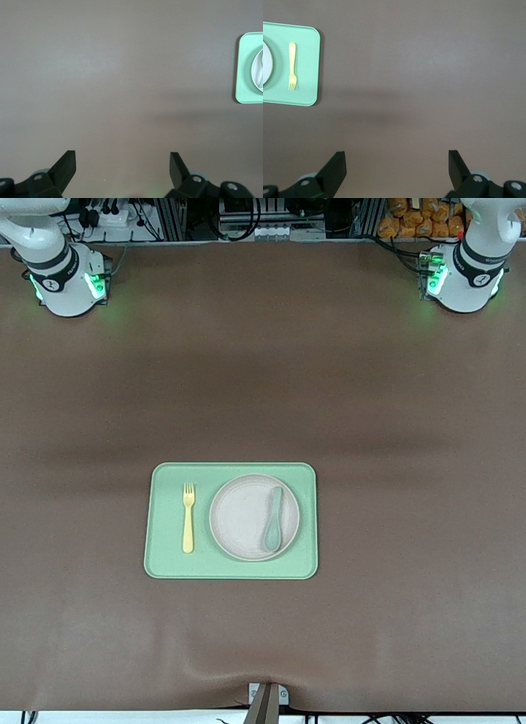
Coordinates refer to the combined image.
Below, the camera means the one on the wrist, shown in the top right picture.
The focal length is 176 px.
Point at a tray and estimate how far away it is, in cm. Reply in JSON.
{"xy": [306, 62], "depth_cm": 58.8}
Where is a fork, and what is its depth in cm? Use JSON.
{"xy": [292, 66], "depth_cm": 58.9}
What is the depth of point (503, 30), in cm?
57.9
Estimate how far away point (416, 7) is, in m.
0.573
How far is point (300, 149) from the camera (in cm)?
62.2
